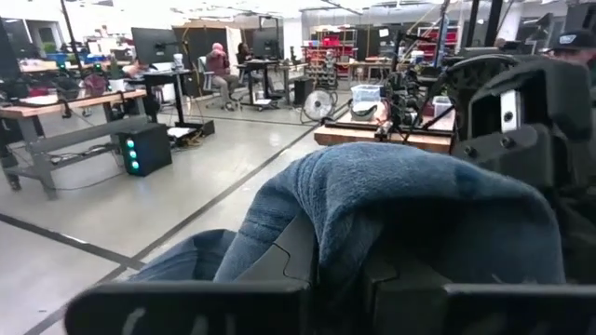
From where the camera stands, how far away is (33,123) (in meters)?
2.650

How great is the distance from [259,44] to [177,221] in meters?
4.034

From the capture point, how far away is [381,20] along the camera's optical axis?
200.56 inches

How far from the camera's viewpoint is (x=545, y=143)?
136 mm

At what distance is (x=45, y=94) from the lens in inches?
113.01

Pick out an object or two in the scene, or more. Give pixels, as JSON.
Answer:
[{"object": "blue hat", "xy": [410, 205]}]

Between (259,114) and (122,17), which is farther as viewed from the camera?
(259,114)

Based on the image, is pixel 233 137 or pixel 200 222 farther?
pixel 233 137

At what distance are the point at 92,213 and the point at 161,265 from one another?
275.9 centimetres

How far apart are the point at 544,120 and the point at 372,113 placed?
5.702 ft

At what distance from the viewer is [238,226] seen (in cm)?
234.9

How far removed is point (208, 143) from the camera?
427.9 centimetres

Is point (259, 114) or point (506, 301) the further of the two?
point (259, 114)

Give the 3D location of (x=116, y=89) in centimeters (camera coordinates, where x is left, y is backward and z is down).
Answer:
(199.8, -326.3, -87.7)

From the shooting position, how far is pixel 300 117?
219.41 inches

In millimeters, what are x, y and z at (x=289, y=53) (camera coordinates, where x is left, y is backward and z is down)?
(202, -5630, -2182)

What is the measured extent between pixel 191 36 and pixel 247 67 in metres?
1.076

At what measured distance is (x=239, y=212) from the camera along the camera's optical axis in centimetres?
254.9
